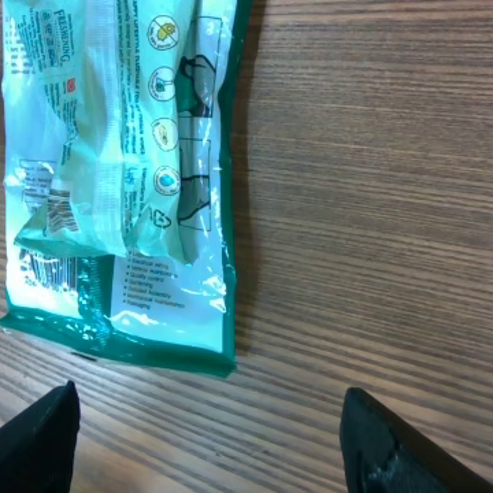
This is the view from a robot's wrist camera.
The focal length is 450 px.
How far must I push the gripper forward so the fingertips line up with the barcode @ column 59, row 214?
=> 10.3 centimeters forward.
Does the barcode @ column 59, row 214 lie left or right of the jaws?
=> My answer: left.
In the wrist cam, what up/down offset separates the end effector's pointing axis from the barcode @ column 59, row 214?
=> Roughly 0.6 centimeters up.
